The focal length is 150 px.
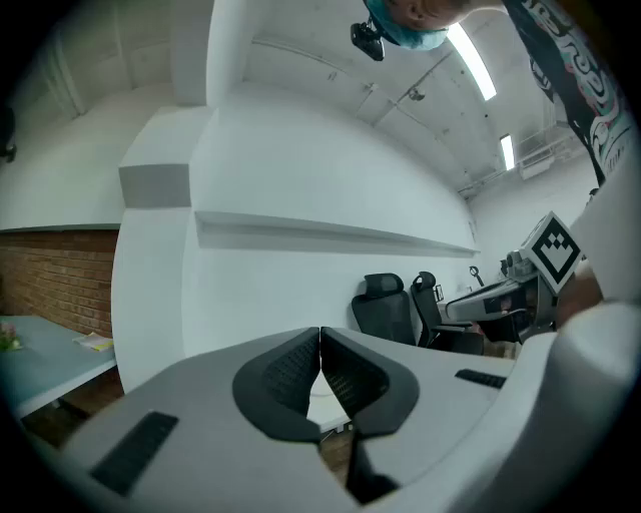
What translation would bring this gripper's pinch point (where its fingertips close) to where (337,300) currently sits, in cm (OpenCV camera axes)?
(10.3, 26.7, 95.2)

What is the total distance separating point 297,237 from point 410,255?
1.288 m

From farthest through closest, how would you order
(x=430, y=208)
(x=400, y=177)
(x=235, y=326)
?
(x=430, y=208), (x=400, y=177), (x=235, y=326)

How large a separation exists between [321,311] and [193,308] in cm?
76.1

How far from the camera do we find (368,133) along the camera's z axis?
1.491 m

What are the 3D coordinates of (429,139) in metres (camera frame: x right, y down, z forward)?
(1.711, -1.849, 1.752)

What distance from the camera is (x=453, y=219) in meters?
2.188

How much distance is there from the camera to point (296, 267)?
3.221 feet

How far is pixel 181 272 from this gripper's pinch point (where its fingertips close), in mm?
767

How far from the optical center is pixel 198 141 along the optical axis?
0.514 metres

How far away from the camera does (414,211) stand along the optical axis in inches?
59.43

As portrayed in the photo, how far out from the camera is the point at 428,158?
2.133m

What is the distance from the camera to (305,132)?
1.050 m

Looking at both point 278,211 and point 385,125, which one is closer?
point 278,211

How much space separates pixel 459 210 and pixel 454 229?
1002mm

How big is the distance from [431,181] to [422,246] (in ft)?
4.193

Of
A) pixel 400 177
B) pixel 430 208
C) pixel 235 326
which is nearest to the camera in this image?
pixel 235 326

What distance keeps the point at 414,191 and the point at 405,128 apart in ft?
3.436

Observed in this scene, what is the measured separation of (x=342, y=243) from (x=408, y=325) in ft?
2.941

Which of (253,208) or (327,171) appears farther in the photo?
(327,171)

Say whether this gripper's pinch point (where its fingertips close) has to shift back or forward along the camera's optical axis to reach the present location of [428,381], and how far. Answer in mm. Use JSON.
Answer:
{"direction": "back", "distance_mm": 67}

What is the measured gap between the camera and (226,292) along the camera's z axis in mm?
767

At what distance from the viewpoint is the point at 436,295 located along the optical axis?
1.683 m

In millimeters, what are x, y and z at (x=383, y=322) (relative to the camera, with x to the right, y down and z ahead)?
(477, 517, 1073)

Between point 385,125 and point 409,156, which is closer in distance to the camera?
point 385,125

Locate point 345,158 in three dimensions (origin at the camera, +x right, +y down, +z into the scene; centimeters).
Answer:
(20.3, -84.0, 117.3)

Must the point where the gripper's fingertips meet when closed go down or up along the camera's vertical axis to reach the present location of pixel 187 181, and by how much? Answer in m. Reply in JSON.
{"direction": "up", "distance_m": 0.395}
